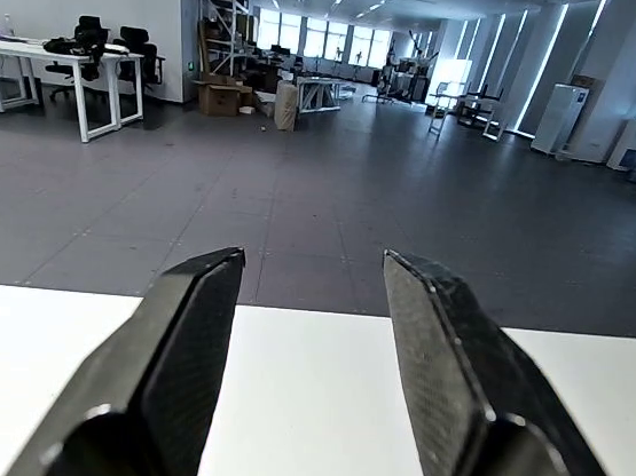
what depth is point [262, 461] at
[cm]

I'd estimate 28 cm.

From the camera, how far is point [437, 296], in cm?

7 cm from the camera.

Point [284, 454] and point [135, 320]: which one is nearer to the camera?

It's point [135, 320].

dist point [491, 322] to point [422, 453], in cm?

3 cm

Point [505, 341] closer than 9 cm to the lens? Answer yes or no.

yes

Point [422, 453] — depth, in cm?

Roughly 7 cm from the viewpoint.

